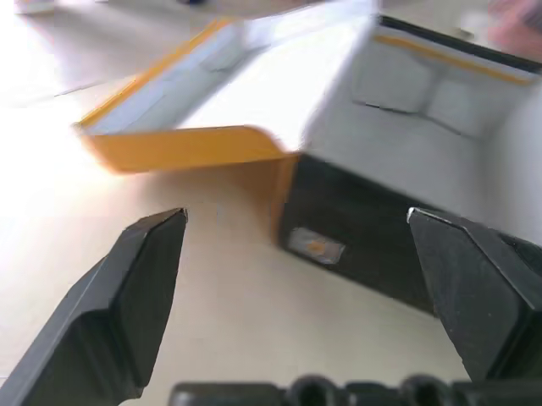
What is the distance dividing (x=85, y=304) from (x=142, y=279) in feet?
0.04

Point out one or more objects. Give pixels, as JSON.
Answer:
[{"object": "box", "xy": [364, 211]}]

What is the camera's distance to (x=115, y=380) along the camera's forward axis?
6.4 centimetres

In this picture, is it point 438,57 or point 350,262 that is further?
point 438,57

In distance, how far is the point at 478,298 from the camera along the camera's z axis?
6.9cm

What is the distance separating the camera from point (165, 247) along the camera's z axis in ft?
0.27

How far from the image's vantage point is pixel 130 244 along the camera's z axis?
71 millimetres

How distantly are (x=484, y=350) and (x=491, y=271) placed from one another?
0.054 ft

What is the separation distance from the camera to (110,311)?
2.28 inches

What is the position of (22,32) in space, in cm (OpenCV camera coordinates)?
(-23.6, -16.3, 31.1)

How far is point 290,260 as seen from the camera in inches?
6.86

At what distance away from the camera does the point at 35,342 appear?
0.184 feet

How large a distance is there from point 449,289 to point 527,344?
0.076ft

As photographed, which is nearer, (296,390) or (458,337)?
(296,390)

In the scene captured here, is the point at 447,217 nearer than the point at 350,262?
Yes

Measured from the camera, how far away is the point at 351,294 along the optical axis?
0.17 metres

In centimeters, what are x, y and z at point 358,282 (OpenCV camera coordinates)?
(4.5, 4.1, 17.1)

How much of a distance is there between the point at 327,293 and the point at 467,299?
0.313 feet
